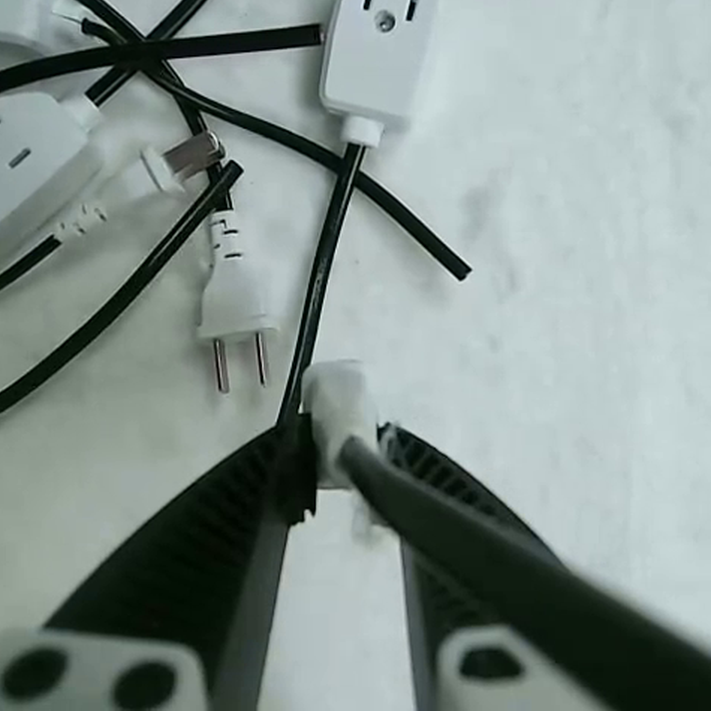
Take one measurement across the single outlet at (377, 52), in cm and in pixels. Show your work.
True size: about 2.8 cm
Endpoints: (323, 41), (424, 62)
Size in pixels = sqrt((424 - 323)^2 + (62 - 41)^2) = 103 px
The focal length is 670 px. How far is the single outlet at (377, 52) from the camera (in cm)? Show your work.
Depth = focal length * true size / size in pixels = 670 * 2.8 / 103 = 18.2 cm
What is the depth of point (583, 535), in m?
0.20
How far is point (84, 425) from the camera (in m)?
0.20
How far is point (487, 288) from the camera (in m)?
0.20
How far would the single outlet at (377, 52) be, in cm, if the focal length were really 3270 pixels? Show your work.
Depth = focal length * true size / size in pixels = 3270 * 2.8 / 103 = 88.9 cm
